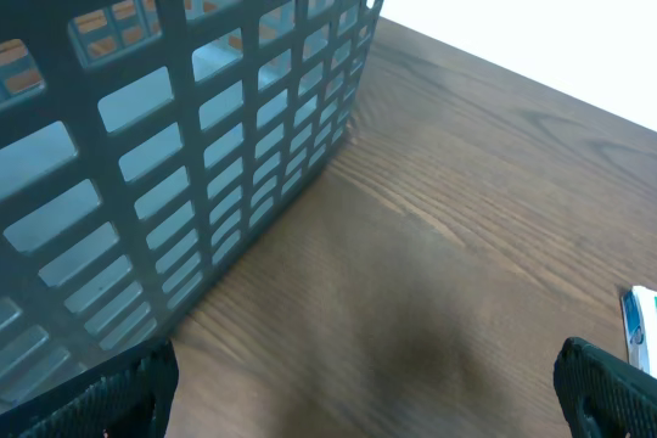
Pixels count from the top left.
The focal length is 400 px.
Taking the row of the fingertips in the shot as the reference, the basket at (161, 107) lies above it.
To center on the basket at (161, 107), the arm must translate left.
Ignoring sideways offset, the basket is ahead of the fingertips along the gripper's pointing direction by 6.4cm.
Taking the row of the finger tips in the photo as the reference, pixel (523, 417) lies below it.
